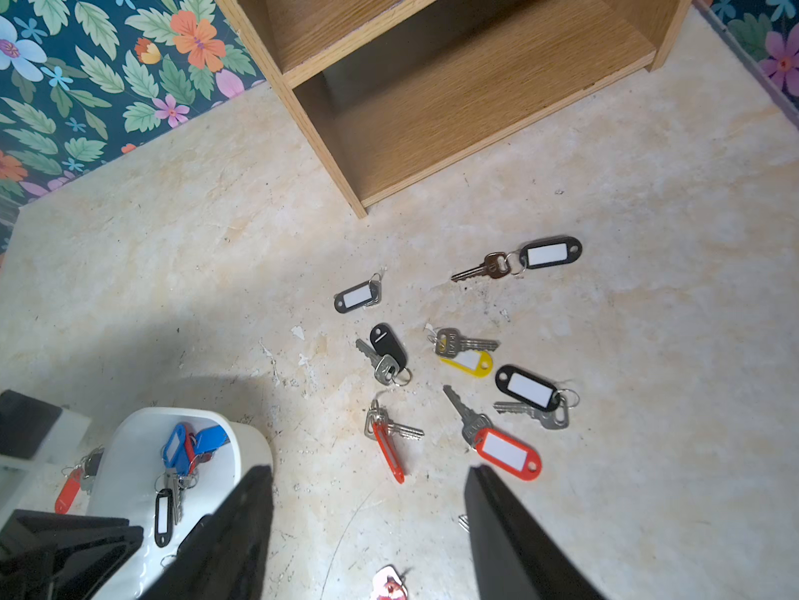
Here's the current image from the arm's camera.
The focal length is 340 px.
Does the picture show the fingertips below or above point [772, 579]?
The fingertips appear above point [772, 579] in the picture.
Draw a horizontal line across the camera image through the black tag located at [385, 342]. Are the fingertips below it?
Yes.
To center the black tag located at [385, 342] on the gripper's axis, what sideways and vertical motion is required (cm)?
In the end effector's frame, pointing the fingers straight at the black tag located at [385, 342] calls for a shift of 2.4 cm to the right and 9.5 cm down.
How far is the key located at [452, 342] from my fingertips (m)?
roughly 0.222 m
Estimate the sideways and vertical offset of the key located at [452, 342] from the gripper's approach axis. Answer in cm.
To center the key located at [452, 342] on the tool axis, the gripper moves 8.2 cm to the right and 8.3 cm down.
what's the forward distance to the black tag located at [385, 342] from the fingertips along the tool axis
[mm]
The black tag located at [385, 342] is 205 mm ahead.
